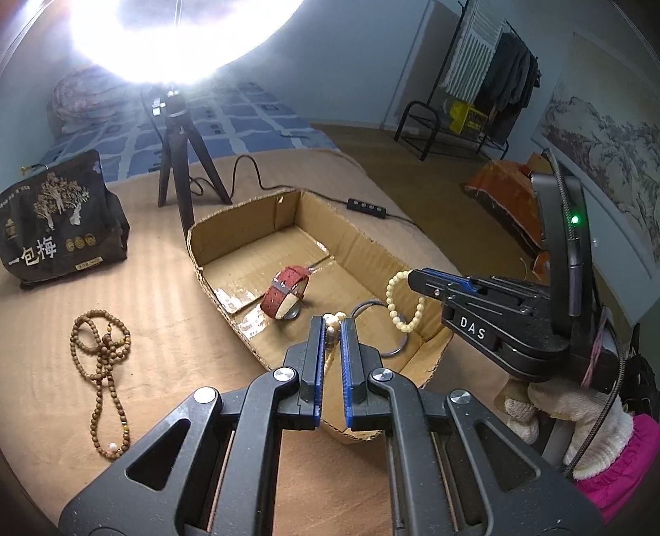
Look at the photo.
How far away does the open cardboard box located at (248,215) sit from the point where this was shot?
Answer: 0.30 metres
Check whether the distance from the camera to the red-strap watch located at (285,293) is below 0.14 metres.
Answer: no
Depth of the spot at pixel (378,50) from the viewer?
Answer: 1.35 metres
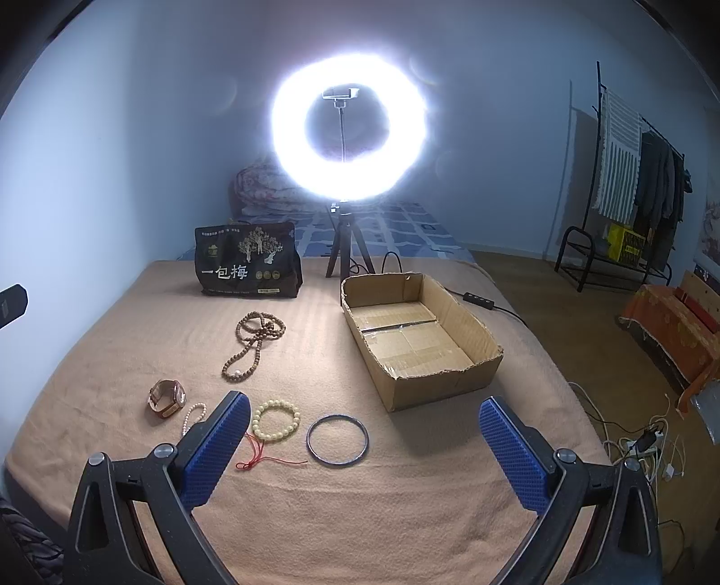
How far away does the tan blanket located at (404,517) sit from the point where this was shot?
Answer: 0.22 metres
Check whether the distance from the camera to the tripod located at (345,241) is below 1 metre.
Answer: yes
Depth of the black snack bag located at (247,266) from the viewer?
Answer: 0.54 metres
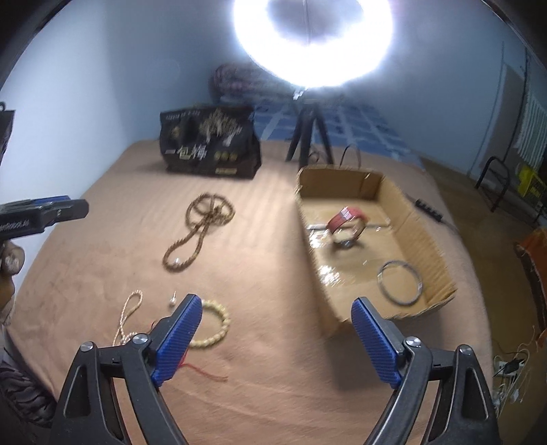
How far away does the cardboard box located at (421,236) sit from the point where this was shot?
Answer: 0.26 metres
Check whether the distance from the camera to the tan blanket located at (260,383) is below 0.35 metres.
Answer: yes
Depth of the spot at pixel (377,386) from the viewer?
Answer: 0.17 metres
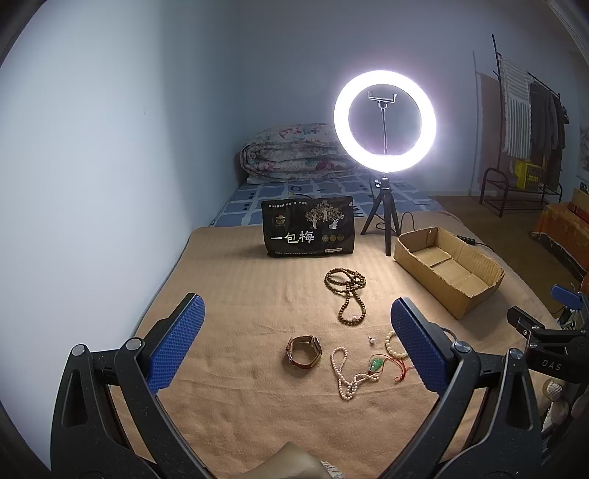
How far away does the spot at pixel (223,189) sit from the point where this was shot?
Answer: 1.07 metres
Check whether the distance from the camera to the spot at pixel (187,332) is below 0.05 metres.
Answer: no
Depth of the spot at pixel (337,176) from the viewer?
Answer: 1.34 metres
